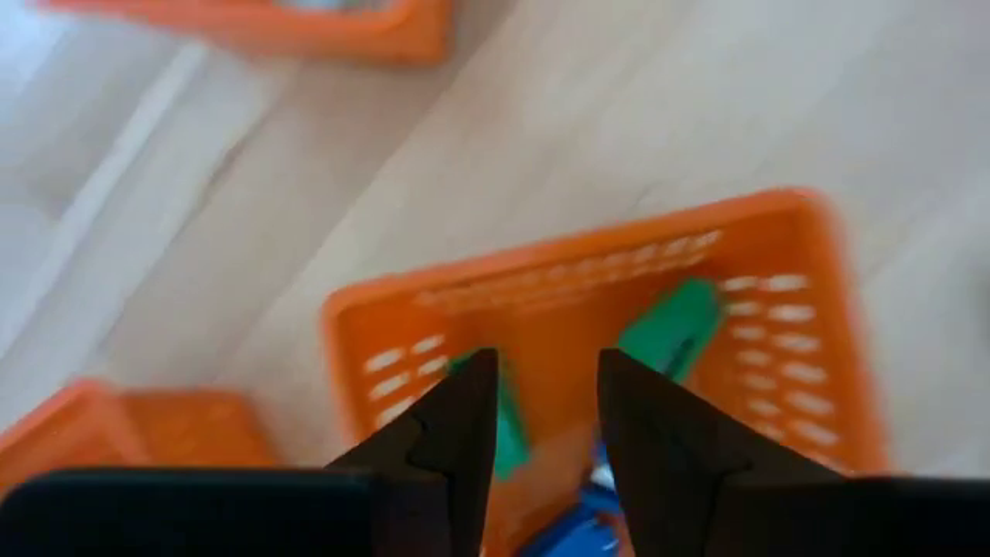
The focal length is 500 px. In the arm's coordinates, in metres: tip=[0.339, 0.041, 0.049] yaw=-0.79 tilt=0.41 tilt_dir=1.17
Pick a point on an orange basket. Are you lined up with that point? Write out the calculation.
Orange basket: pixel (542, 300)
Going straight down, the gripper lands at: (558, 346)
Error right in the image ~ -0.005 m
Error up in the image ~ 0.015 m
Image right, in the arm's axes = (cos(yaw), sin(yaw)) = (cos(-0.79), sin(-0.79)) = (0.704, -0.710)
Image up, in the arm's axes = (-sin(yaw), cos(yaw)) = (0.710, 0.704)
Move = error right * image right + error up * image up = -0.005 * (0.704, -0.710) + 0.015 * (0.710, 0.704) = (0.007, 0.014) m
Target = tip + move = (0.339, 0.041) + (0.007, 0.014) = (0.346, 0.055) m
Length of the move = sqrt(0.007**2 + 0.014**2) = 0.016 m
Lined up (within 0.02 m)? 0.016 < 0.02, so yes
